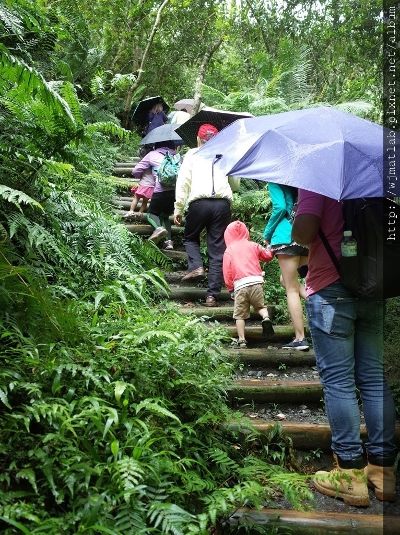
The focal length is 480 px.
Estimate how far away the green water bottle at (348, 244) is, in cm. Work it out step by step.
Opposite edges: (348, 230), (348, 257)
Real span ≈ 15.9 cm
Span in pixels = 257 - 230 = 27 px
Depth = focal length × real span / span in pixels = 480 × 15.9 / 27 = 282.7 cm
